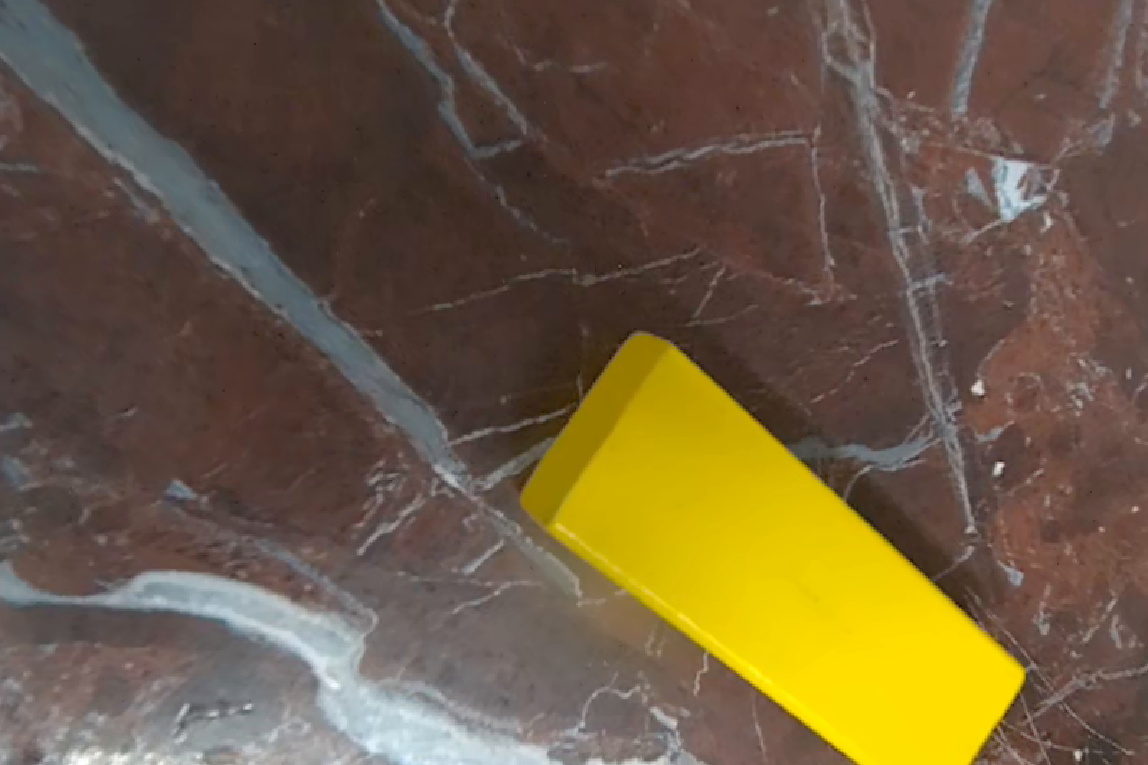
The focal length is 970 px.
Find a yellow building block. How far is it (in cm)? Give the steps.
Position in the image: (669, 484)
Edge pixels: (718, 659), (839, 499)
Span in pixels = √((839 - 718)² + (659 - 499)²) = 201 px
Real span ≈ 2.9 cm
Depth = focal length · real span / span in pixels = 970 · 2.9 / 201 = 14.0 cm
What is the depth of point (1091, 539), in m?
0.192
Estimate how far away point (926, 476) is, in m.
0.173
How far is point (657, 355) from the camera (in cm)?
13.4
